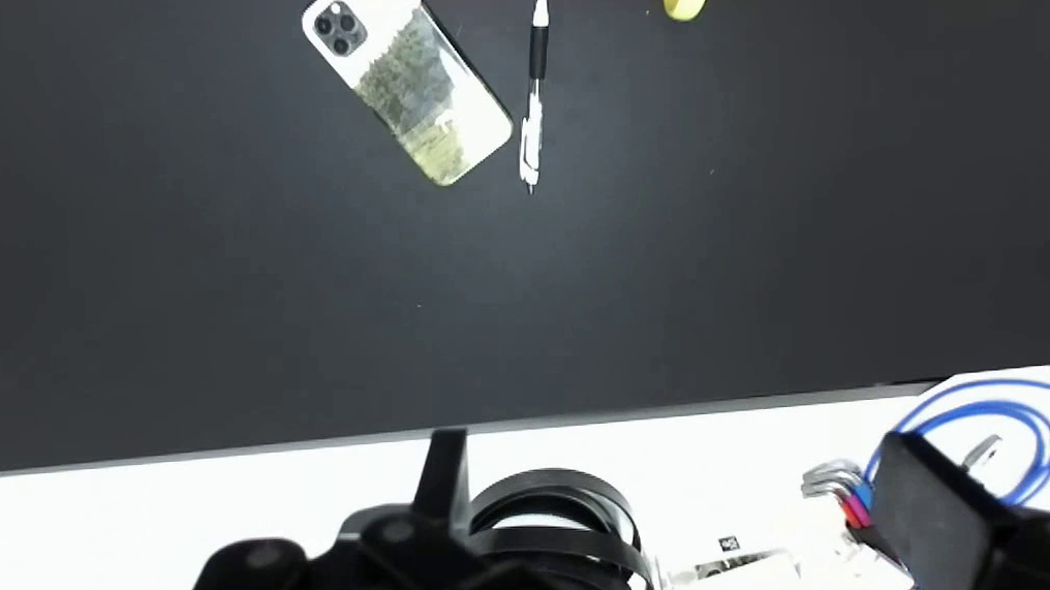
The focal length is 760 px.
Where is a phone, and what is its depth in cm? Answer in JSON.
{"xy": [381, 42], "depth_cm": 51.1}
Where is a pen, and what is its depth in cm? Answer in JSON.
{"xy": [528, 156], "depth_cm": 56.8}
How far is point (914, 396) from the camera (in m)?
0.749
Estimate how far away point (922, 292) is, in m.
0.671
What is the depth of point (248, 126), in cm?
54.0
